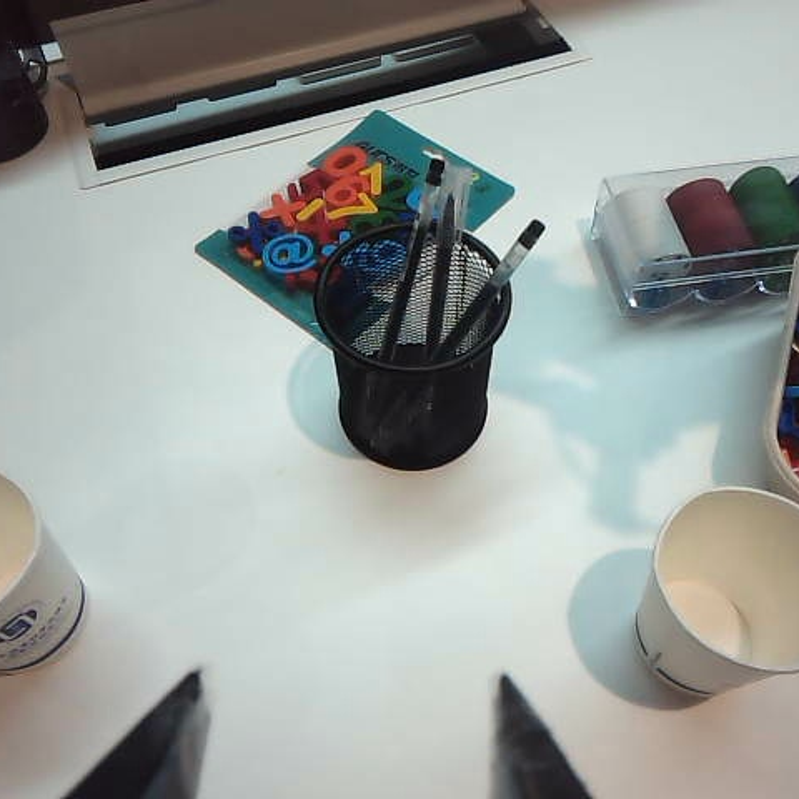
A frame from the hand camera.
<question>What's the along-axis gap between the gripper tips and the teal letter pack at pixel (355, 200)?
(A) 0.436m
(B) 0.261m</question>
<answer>(A)</answer>
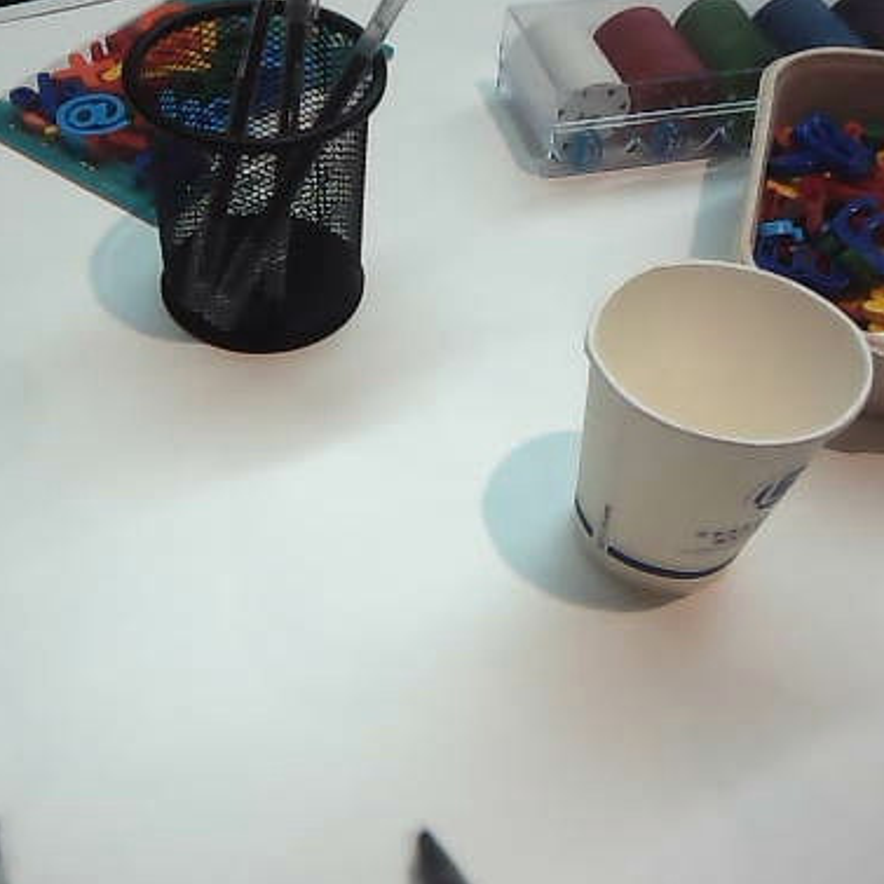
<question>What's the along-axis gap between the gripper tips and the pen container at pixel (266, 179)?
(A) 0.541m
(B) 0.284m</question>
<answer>(B)</answer>
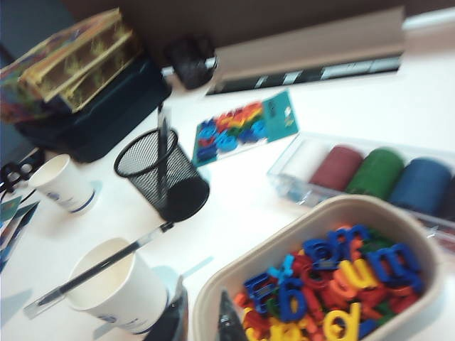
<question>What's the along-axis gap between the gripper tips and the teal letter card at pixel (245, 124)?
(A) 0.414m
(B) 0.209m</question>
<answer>(A)</answer>
